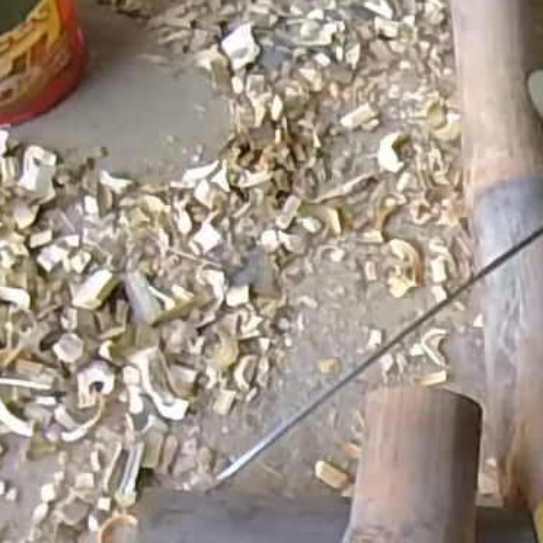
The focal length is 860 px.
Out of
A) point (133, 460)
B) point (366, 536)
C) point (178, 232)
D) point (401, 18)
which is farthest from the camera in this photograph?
point (401, 18)

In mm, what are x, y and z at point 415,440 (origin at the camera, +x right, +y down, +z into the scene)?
(70, 82, 423)

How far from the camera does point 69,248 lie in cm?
60.6

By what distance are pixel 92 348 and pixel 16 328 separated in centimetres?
5.3

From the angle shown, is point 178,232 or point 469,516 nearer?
point 469,516

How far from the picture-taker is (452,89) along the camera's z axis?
65.2 centimetres

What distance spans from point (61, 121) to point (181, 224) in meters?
0.138

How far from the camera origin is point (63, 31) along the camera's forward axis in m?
0.623

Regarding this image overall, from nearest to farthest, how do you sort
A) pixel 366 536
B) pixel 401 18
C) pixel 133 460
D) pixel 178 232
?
pixel 366 536 → pixel 133 460 → pixel 178 232 → pixel 401 18

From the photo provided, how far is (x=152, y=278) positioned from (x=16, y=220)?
0.357 feet

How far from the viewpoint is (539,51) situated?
0.673 meters

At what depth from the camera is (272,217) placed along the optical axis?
60.9cm

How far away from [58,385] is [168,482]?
0.310 ft

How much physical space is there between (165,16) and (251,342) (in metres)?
0.292

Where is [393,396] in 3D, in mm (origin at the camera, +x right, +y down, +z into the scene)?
(62, 63, 437)

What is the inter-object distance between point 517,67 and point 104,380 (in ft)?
1.135

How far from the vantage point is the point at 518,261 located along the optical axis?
52.3 centimetres

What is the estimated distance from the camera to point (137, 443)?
545mm

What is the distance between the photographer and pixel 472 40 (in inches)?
23.79

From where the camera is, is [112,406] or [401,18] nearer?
[112,406]

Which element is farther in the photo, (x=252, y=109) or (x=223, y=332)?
(x=252, y=109)

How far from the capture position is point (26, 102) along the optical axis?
0.647 metres

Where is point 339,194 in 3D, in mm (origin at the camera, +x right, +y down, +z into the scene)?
(49, -56, 619)
